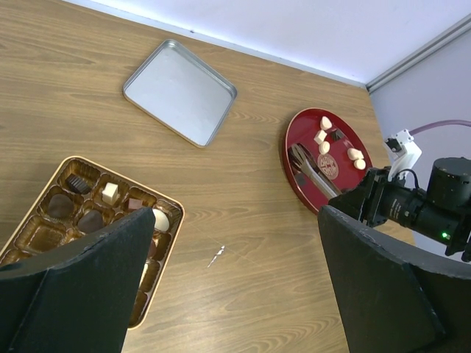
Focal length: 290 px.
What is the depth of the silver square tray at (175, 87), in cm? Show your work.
True size ≈ 19.0 cm
Edge pixels: (143, 64), (224, 120)
Size in the image = sqrt((224 - 143)^2 + (120 - 64)^2) = 98 px
Distance from the camera = focal length * true size / size in the image = 290 * 19.0 / 98 = 56.2 cm
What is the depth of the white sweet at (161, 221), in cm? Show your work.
True size ≈ 3.2 cm
Edge pixels: (160, 210), (162, 231)
Size in the image = sqrt((162 - 160)^2 + (231 - 210)^2) = 21 px
Distance from the camera = focal length * true size / size in the image = 290 * 3.2 / 21 = 44.2 cm
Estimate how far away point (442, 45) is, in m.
0.809
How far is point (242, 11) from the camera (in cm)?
63.8
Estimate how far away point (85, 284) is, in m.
0.082
